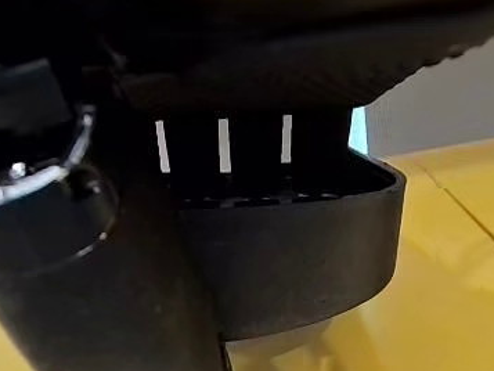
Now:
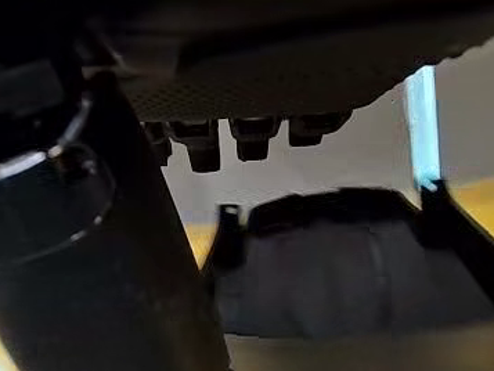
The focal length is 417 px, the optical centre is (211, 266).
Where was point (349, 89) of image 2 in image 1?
on the gripper
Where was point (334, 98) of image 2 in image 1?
on the gripper
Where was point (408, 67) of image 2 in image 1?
on the gripper
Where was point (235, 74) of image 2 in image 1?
on the gripper
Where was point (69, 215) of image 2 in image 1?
on the gripper
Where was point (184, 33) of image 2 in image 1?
on the gripper
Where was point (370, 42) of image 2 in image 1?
on the gripper
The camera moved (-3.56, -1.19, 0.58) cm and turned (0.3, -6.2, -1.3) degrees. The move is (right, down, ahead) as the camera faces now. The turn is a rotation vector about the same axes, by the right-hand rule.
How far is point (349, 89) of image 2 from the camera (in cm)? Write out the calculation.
In image 1: it moves with the camera, so can't triangulate
Depth by eye ≈ 7.0 cm
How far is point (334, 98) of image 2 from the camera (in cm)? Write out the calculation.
In image 1: it moves with the camera, so can't triangulate
Depth by eye ≈ 7.3 cm
